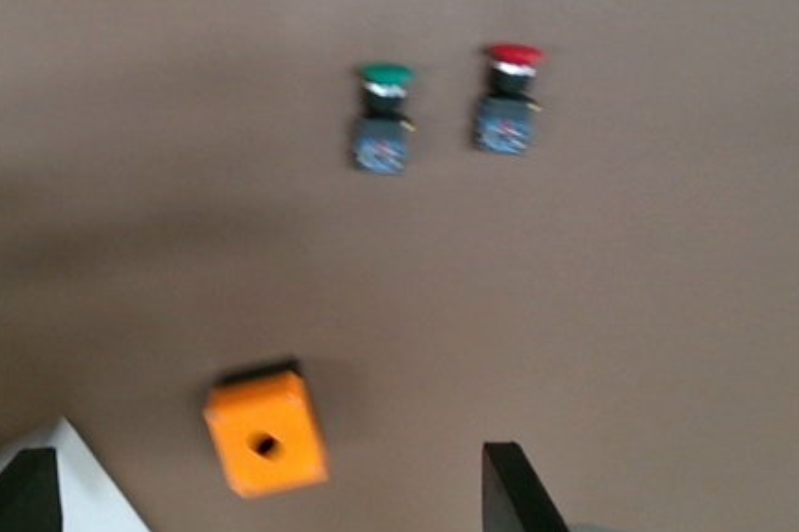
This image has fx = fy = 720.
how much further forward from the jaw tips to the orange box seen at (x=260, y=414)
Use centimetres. 37.5 cm
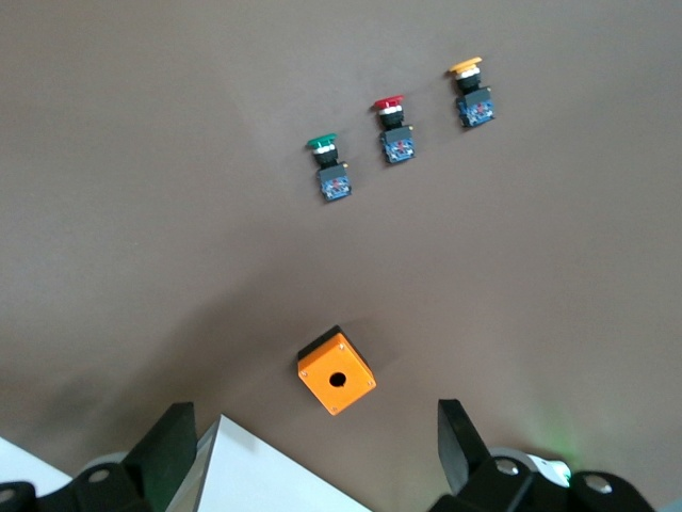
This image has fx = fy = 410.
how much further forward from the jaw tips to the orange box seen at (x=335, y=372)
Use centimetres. 36.0 cm
